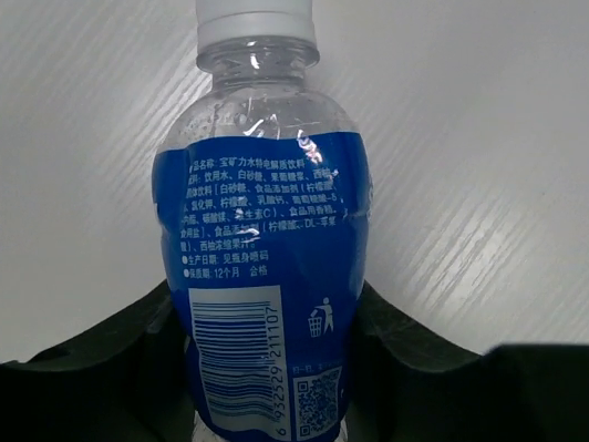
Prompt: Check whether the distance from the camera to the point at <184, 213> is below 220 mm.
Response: yes

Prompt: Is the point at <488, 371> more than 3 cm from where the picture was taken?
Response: yes

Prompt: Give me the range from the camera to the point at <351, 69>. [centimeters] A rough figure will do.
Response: 16 cm, roughly.

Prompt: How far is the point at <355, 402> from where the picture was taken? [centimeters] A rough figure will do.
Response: Estimated at 10 cm.

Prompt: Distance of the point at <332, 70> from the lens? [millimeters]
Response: Close to 159 mm.

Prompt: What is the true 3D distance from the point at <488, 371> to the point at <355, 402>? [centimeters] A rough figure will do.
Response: Best guess: 7 cm.

